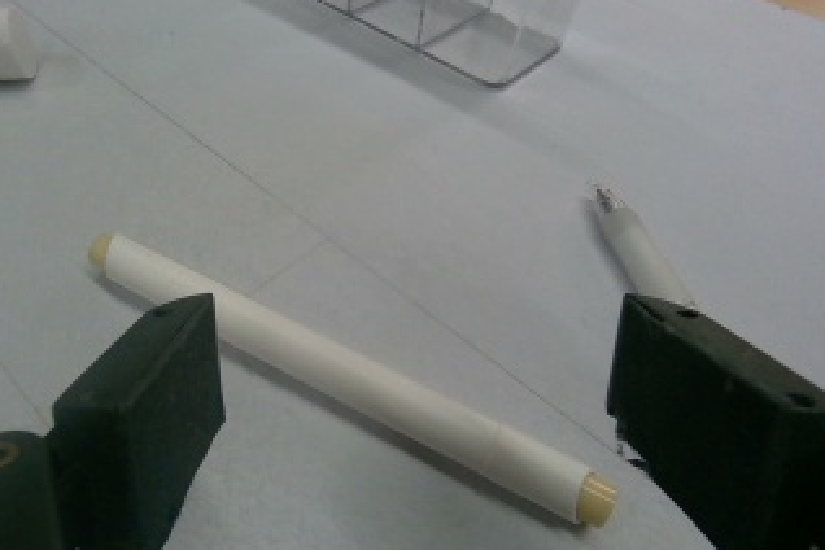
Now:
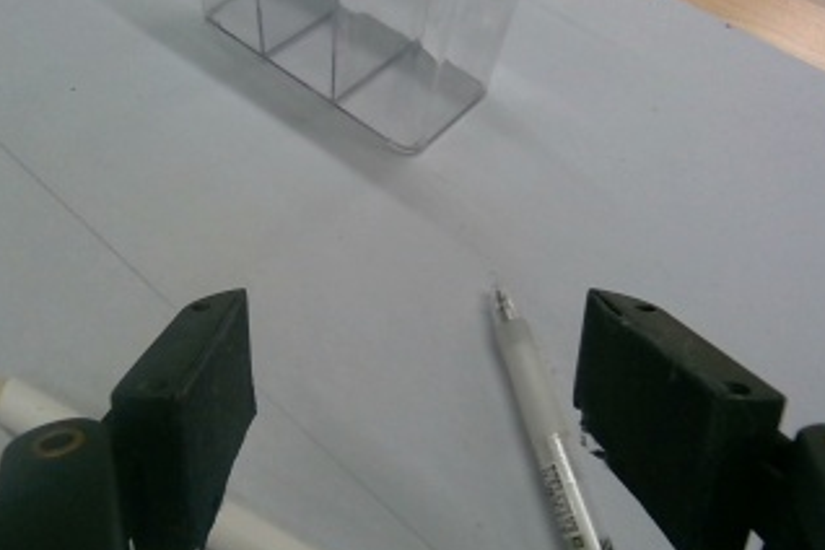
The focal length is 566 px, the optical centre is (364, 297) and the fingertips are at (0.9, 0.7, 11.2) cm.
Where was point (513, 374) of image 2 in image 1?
[624, 257]
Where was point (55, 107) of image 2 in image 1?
[156, 46]
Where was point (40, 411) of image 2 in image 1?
[149, 262]
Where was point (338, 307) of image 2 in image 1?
[438, 203]
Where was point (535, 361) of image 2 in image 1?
[648, 242]
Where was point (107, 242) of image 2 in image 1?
[208, 145]
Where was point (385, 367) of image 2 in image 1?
[490, 252]
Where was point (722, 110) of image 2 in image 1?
[792, 67]
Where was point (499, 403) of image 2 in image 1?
[612, 285]
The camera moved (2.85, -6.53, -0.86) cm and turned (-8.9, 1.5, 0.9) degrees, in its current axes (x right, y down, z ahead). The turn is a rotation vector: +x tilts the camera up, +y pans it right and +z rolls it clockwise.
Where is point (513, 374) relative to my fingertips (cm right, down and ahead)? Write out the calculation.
Same point in image 1: (624, 257)
Lens distortion: small
Corrected for the turn = (624, 257) rotated by (8.9, -1.5, -0.9) degrees = (611, 164)
Disparity in y = 164 - 374 = -210 px
Pixels from centre = 164 - 297 = -133 px
Depth = (focal length * move down - pixels from centre * move ahead) / disparity = (566 * (-6.53) - (-133) * (-0.86)) / (-210) = (-3695.98 - 114.38) / (-210) = -3810.36 / (-210) = 18.1 cm
Right of the camera = (x - centre x) * depth / focal length = (513 - 364) * 18.1 / 566 = 4.8 cm
Down from the camera = (y - centre y) * depth / focal length = (374 - 297) * 18.1 / 566 = 2.5 cm
Offset = (right, down, depth) - fingertips = (4.8, 2.5, 18.1) - (0.9, 0.7, 11.2) = (3.9, 1.8, 6.9) cm
Between the fingers? no
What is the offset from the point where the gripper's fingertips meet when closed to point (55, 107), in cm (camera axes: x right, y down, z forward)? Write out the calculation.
Same point in image 1: (156, 46)
Lens distortion: small
Corrected for the turn = (156, 46) rotated by (8.9, -1.5, -0.9) degrees = (115, -68)
Disparity in y = -68 - 107 = -175 px
Pixels from centre = -68 - 297 = -365 px
Depth = (focal length * move down - pixels from centre * move ahead) / disparity = (566 * (-6.53) - (-365) * (-0.86)) / (-175) = (-3695.98 - 313.9) / (-175) = -4009.88 / (-175) = 22.9 cm
Right of the camera = (x - centre x) * depth / focal length = (55 - 364) * 22.9 / 566 = -12.5 cm
Down from the camera = (y - centre y) * depth / focal length = (107 - 297) * 22.9 / 566 = -7.7 cm
Offset = (right, down, depth) - fingertips = (-12.5, -7.7, 22.9) - (0.9, 0.7, 11.2) = (-13.4, -8.4, 11.7) cm
Between the fingers? no
